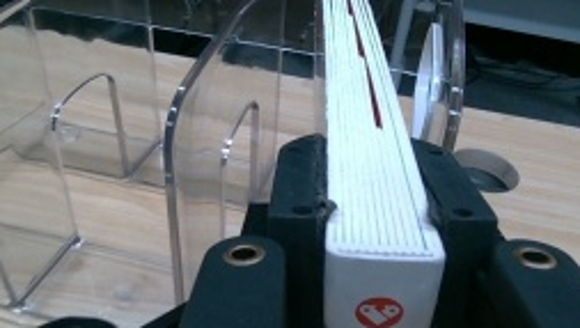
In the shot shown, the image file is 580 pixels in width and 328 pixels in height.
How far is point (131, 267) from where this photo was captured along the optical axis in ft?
0.841

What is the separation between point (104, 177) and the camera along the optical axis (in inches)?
12.29

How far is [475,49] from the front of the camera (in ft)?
6.641

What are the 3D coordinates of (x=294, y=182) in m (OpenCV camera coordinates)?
(0.001, 0.003, 0.086)

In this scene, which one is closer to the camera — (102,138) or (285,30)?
(285,30)

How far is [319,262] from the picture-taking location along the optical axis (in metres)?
0.078

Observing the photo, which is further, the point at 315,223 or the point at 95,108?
the point at 95,108

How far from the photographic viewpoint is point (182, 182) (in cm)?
16.6

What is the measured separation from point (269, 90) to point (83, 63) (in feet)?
0.300

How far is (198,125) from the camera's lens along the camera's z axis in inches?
6.79

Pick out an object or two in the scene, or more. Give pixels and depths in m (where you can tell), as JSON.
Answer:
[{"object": "white book", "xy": [374, 198], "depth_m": 0.083}, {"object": "end wall", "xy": [450, 49]}, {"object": "clear divider", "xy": [218, 104]}]

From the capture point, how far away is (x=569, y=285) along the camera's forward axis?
6.4 centimetres

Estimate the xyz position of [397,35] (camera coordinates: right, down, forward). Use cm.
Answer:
(5.3, -6.3, 24.2)

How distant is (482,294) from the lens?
7.4cm

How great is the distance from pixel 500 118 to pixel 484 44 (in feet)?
5.876

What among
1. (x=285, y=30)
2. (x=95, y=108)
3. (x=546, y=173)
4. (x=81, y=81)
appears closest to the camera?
(x=81, y=81)

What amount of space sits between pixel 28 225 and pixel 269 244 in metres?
0.184

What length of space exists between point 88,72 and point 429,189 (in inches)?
8.19
